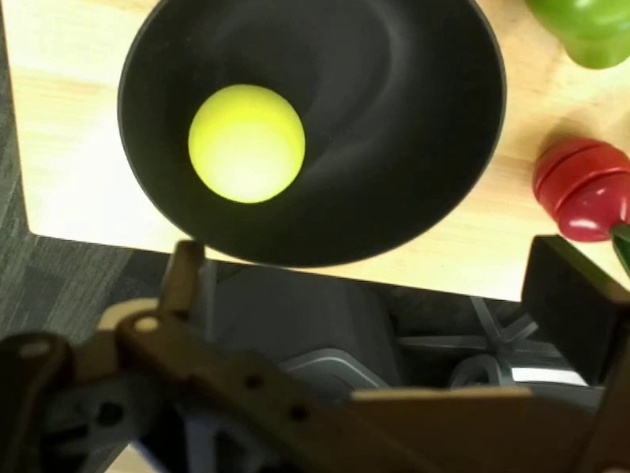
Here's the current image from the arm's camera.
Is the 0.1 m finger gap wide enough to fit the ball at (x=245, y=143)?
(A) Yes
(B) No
(A)
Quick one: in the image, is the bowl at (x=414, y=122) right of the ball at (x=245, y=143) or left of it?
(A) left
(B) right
(B)
